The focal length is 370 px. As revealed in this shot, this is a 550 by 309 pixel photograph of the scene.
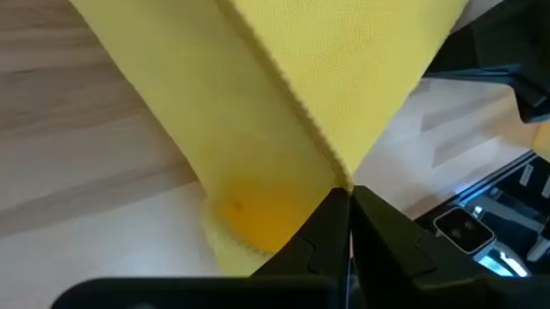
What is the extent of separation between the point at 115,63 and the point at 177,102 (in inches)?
0.99

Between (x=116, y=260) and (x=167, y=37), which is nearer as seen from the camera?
(x=167, y=37)

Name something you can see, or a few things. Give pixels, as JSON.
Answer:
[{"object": "yellow towel", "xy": [337, 163]}]

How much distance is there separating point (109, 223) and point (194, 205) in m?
0.037

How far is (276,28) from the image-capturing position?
145 mm

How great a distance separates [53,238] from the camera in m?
0.156

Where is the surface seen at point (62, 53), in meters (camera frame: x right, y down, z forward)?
(-0.068, -0.033, 0.126)

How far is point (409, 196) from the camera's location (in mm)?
300

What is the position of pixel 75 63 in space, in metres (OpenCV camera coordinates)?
(-0.066, -0.031, 0.129)

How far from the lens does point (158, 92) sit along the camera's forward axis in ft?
0.474

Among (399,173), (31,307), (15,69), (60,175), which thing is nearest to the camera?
(15,69)

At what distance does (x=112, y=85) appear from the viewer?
139mm

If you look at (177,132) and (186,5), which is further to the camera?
(177,132)

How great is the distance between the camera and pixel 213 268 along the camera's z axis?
8.46 inches

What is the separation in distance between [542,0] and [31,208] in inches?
10.01

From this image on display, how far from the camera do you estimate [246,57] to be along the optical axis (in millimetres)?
136

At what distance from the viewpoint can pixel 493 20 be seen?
0.636 feet

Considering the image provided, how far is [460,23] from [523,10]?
4.4 centimetres
